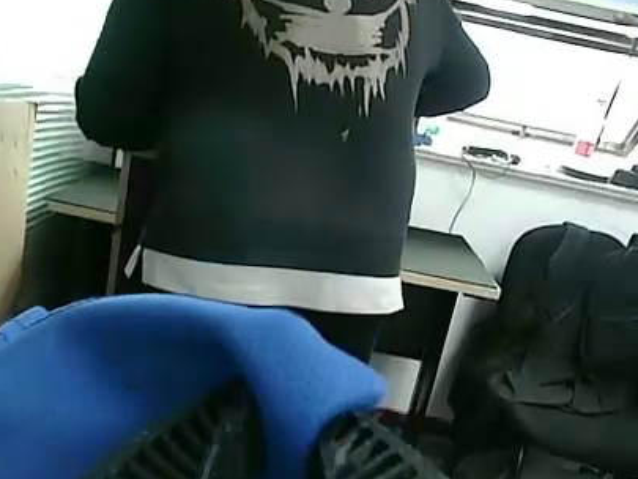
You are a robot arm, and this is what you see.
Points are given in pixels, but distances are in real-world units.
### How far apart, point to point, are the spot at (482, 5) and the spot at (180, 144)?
1.653 m

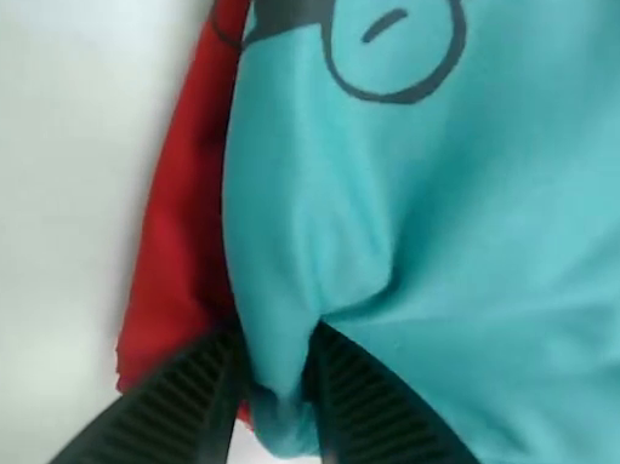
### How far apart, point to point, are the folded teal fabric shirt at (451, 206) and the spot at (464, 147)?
0.013 m

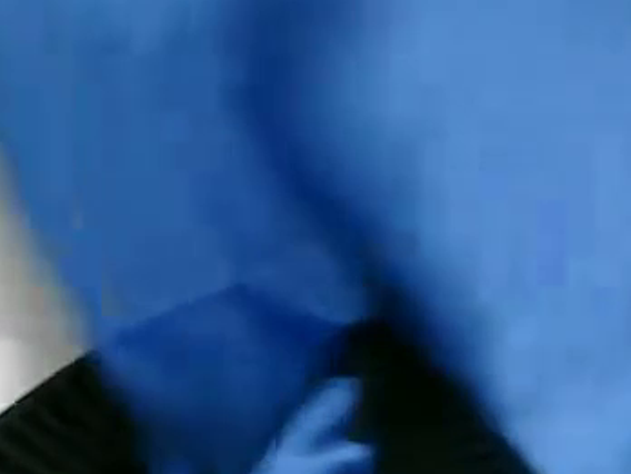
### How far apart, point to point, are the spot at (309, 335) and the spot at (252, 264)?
0.015 m

